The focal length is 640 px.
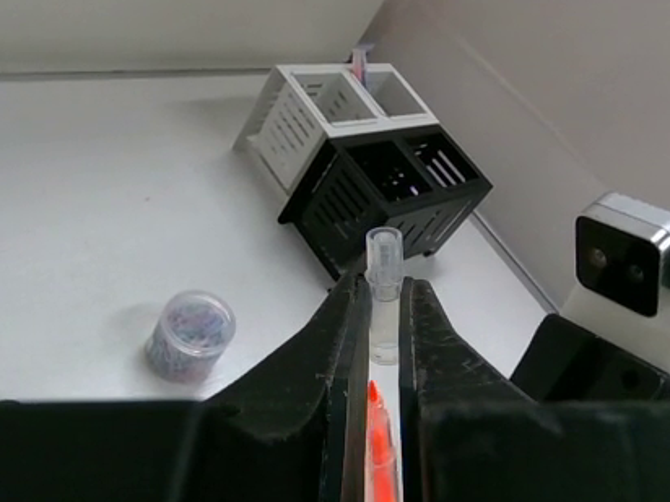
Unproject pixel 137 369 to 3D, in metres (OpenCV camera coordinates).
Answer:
(-0.156, 0.095, 0.538)

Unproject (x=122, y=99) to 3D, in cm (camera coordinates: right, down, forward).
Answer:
(-23.3, -16.9, 73.1)

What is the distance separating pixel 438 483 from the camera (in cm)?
3.3

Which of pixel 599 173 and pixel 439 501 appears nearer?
pixel 439 501

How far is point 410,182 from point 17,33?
0.423 m

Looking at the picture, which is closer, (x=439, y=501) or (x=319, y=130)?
(x=439, y=501)

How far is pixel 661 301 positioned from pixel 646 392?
0.040m

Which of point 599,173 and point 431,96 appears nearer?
point 599,173

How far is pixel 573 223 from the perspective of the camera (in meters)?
0.869

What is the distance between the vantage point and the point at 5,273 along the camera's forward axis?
540mm

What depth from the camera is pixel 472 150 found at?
38.07 inches

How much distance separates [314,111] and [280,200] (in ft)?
0.427

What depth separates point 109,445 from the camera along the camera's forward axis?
0.035 m

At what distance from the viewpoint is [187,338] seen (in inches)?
20.63

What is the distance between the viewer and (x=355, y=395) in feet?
0.296

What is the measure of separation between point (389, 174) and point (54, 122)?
343mm

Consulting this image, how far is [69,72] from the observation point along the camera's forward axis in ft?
2.425

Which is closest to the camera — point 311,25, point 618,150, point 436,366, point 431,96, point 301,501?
point 301,501

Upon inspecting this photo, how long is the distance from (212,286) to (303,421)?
56.8 centimetres

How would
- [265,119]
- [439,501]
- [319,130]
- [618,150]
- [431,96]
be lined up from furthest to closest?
[431,96], [618,150], [265,119], [319,130], [439,501]

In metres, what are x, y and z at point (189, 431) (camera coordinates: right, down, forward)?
(-0.008, 0.010, 0.037)

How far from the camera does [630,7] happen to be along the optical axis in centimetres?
74.2

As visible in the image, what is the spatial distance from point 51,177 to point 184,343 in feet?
0.738
